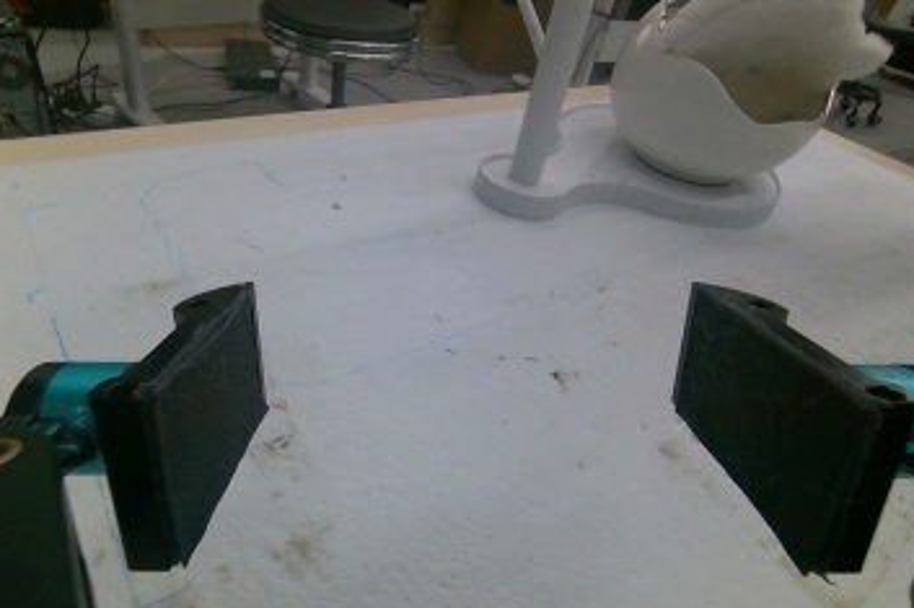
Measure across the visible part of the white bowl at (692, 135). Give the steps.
Real span ≈ 12.3 cm
Edge pixels: (616, 65), (790, 156)
Span in the image = √((790 − 616)² + (156 − 65)²) = 196 px
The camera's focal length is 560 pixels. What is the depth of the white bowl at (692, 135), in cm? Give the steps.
Distance from the camera = focal length × real span ÷ span in the image = 560 × 12.3 ÷ 196 = 35.1 cm
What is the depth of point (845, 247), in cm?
37.6
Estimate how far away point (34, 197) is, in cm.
27.8
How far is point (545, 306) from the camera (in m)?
0.276
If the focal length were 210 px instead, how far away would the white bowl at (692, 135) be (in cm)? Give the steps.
Distance from the camera = focal length × real span ÷ span in the image = 210 × 12.3 ÷ 196 = 13.2 cm
